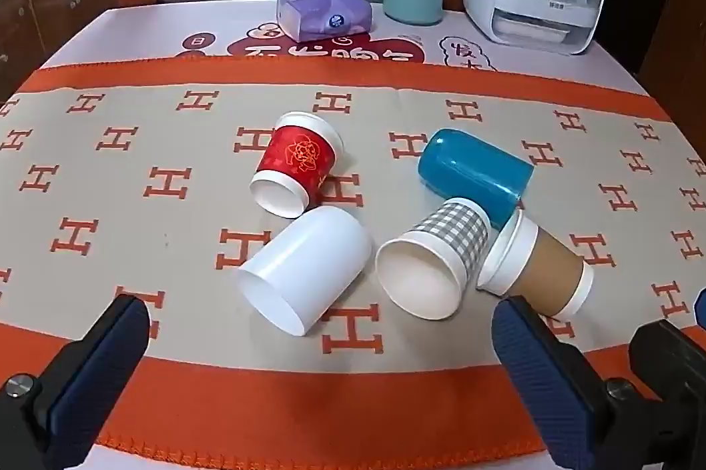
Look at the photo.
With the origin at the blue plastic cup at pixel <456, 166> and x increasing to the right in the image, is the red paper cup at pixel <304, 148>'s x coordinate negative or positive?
Negative
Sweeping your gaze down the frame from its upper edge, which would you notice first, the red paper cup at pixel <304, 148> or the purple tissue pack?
The purple tissue pack
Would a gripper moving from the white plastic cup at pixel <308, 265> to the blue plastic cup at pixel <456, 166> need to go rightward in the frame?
Yes
